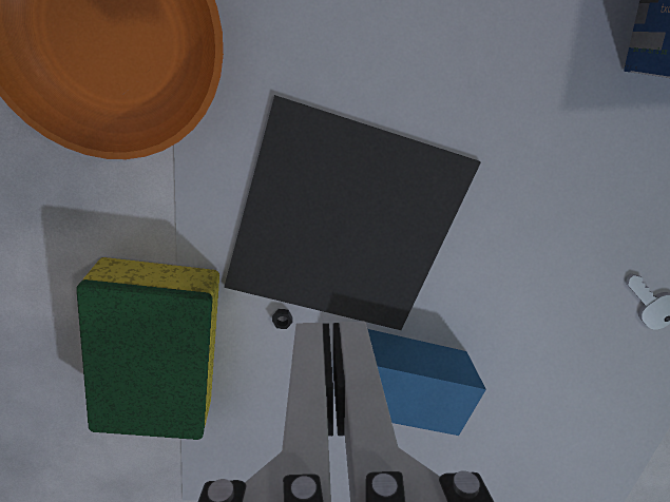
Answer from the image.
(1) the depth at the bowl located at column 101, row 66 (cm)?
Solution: ~18.7 centimetres
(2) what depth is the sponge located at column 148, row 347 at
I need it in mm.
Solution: ~220 millimetres
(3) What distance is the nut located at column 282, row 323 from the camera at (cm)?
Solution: ~25.2 centimetres
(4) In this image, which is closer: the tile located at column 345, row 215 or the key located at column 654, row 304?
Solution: the tile
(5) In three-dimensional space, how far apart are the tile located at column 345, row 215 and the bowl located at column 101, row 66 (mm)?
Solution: ~123 millimetres
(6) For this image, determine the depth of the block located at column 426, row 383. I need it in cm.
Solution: ~24.0 centimetres
